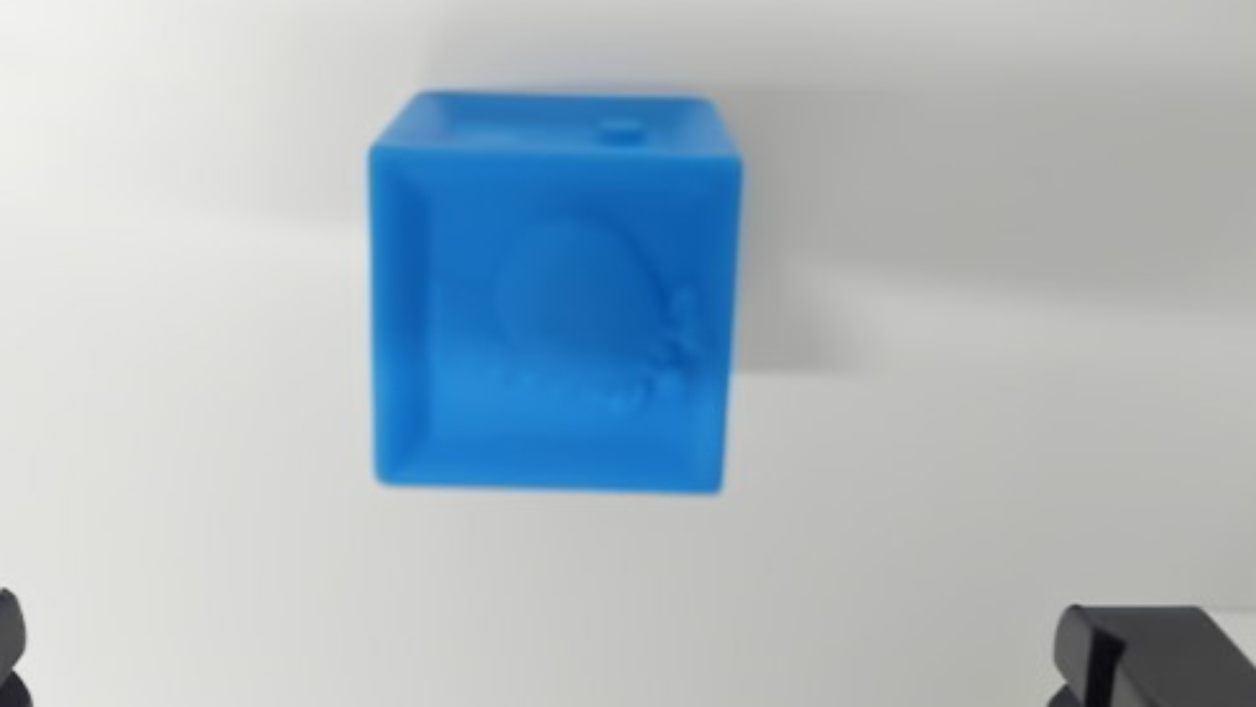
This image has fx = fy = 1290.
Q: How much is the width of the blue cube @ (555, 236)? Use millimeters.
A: 53 millimeters
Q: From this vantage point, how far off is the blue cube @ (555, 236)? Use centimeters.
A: 18.9 centimeters
